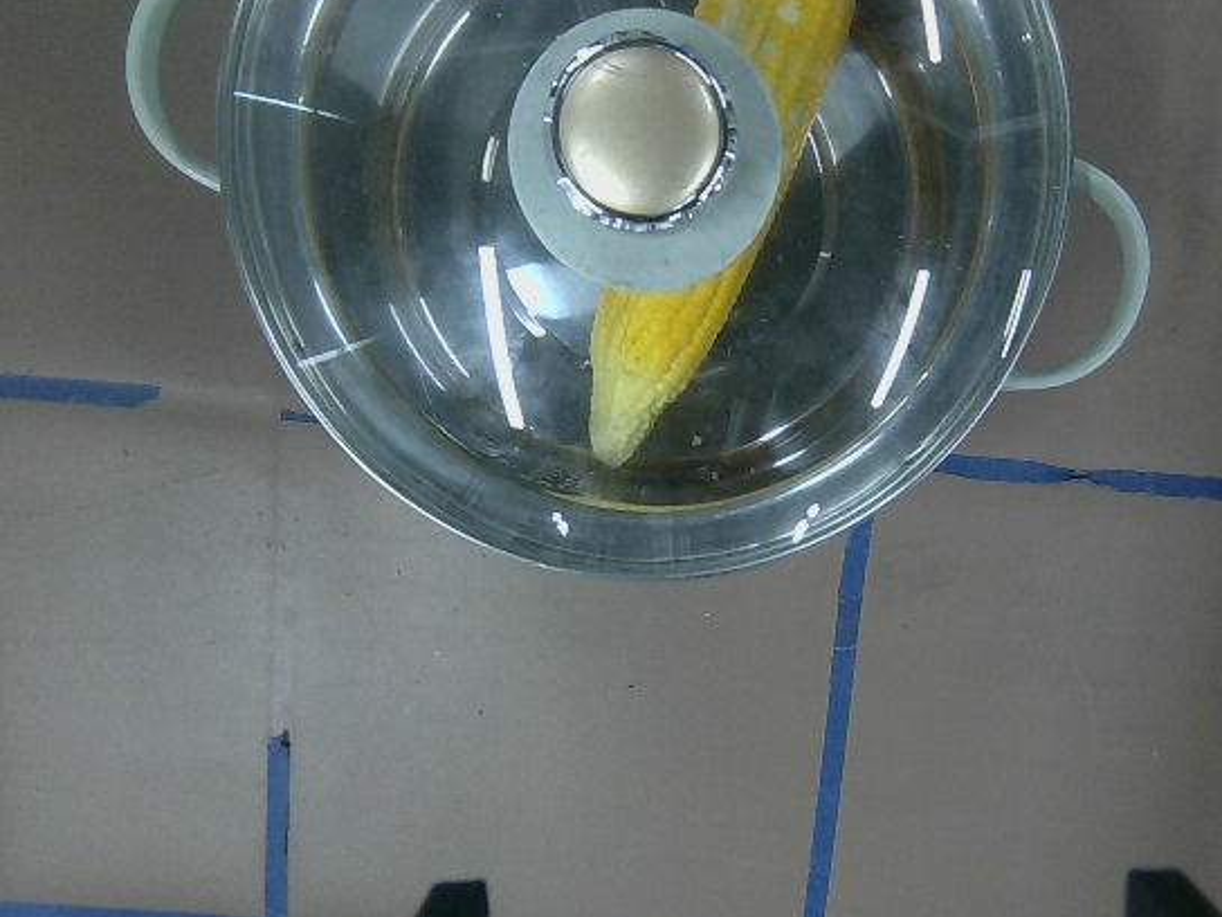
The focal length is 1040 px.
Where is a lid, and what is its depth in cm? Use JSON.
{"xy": [645, 275], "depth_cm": 26.9}
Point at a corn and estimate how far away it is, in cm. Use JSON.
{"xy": [652, 347], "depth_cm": 35.0}
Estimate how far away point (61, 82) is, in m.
0.42
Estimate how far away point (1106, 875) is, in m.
0.48
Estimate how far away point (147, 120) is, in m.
0.30
